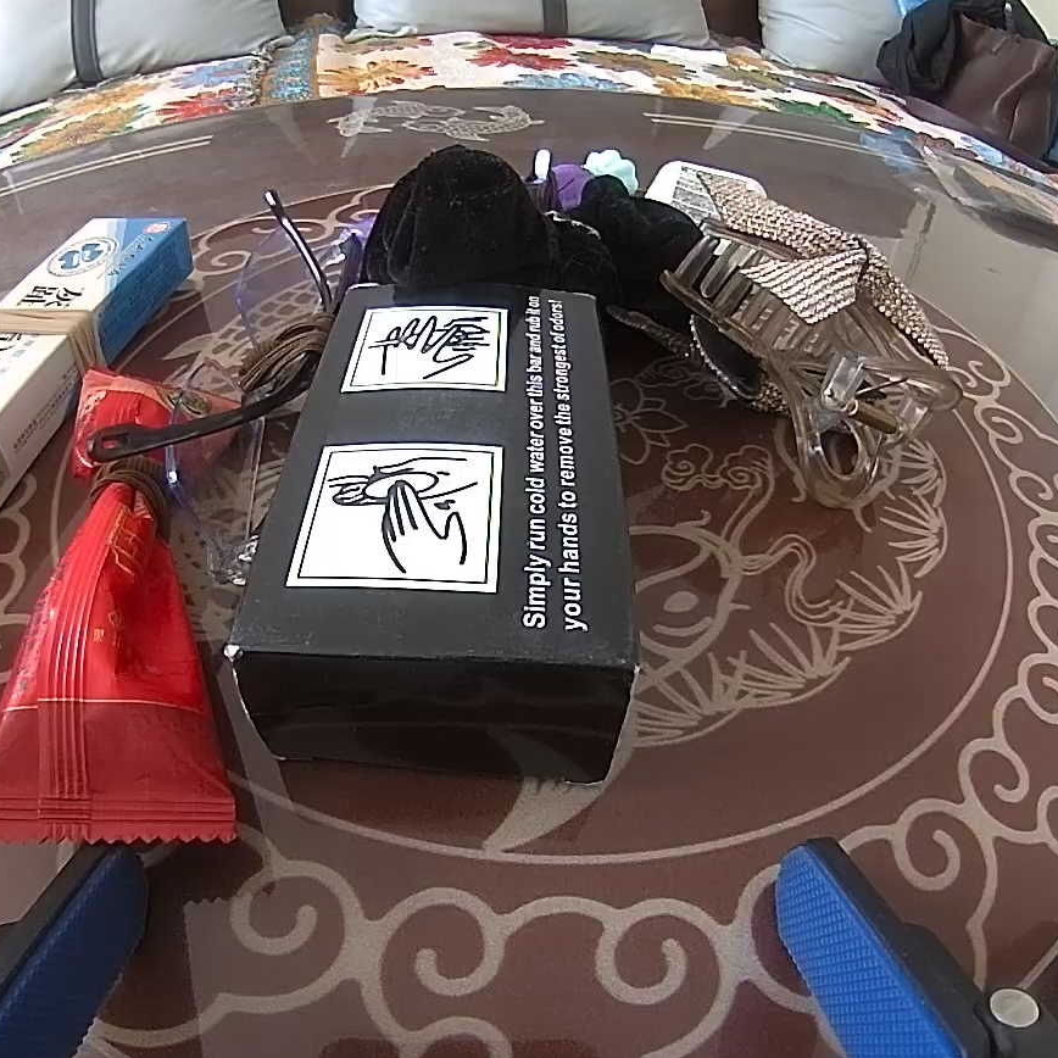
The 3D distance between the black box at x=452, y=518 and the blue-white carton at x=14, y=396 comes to 12.5 cm.
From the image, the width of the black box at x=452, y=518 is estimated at 5.6 cm.
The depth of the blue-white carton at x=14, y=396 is 15.7 cm.
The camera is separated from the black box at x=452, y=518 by 11.2 cm.
